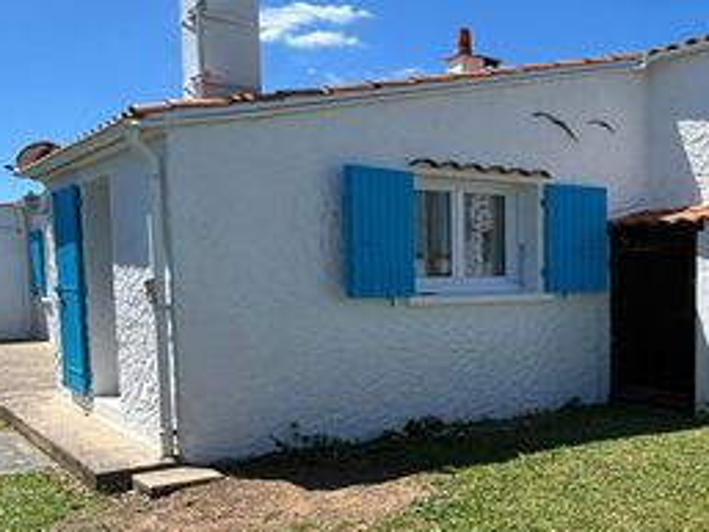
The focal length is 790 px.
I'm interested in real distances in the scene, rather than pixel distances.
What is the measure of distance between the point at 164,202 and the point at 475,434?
359 cm

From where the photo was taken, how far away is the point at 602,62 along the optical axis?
8977mm

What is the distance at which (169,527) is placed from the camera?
18.1 ft

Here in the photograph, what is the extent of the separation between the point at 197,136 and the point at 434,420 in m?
3.44

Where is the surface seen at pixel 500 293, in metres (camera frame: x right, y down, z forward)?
(1.63, 0.30, 8.29)

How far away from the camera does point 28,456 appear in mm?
7875

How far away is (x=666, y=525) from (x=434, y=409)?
342 centimetres

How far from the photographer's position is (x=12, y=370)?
13.3 m

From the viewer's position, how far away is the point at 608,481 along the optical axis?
5.77 meters

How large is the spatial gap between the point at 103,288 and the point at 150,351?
2.28m

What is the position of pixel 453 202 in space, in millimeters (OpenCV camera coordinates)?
(1112, -655, 8251)

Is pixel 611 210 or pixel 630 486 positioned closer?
pixel 630 486

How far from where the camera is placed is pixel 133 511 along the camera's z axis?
19.5 feet

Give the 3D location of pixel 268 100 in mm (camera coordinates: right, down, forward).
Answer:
(-627, -1385, 7060)

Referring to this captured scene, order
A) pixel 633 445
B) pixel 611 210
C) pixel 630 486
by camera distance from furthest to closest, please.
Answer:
pixel 611 210
pixel 633 445
pixel 630 486

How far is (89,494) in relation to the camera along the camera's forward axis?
6.46 m

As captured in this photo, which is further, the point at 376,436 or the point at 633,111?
the point at 633,111

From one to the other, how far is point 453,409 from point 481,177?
2432 mm

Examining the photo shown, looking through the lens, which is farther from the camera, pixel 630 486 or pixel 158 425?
pixel 158 425

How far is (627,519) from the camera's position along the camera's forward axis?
4.87 m

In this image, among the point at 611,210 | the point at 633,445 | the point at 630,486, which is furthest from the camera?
the point at 611,210

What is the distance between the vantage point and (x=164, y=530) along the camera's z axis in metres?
5.46

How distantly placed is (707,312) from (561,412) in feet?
6.50
